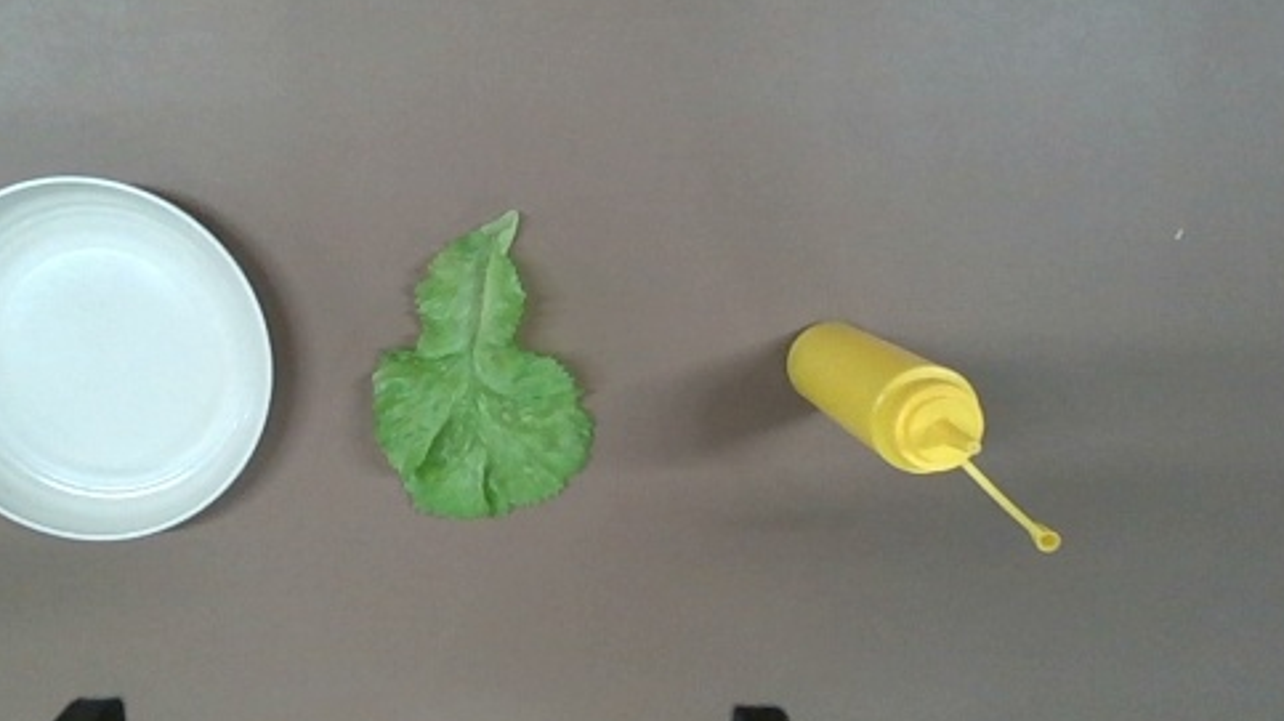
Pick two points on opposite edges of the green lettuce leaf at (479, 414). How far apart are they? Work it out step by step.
Physical span ≈ 13.9 cm
Endpoints: (428, 273), (512, 506)
Span in pixels = √((512 − 428)² + (506 − 273)²) = 248 px
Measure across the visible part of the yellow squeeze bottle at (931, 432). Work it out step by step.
Physical span ≈ 4.5 cm
Endpoints: (910, 471), (962, 379)
Span in pixels = √((962 − 910)² + (471 − 379)²) = 106 px
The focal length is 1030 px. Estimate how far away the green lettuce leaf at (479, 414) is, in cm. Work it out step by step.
Depth = focal length × physical span ÷ span in pixels = 1030 × 13.9 ÷ 248 = 57.7 cm
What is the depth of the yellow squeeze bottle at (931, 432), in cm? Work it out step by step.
Depth = focal length × physical span ÷ span in pixels = 1030 × 4.5 ÷ 106 = 43.7 cm
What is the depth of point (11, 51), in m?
0.54
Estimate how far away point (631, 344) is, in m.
0.57
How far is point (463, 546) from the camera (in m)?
0.59
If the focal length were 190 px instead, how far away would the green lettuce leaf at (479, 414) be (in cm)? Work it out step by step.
Depth = focal length × physical span ÷ span in pixels = 190 × 13.9 ÷ 248 = 10.6 cm
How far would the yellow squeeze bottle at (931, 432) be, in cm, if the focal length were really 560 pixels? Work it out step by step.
Depth = focal length × physical span ÷ span in pixels = 560 × 4.5 ÷ 106 = 23.8 cm
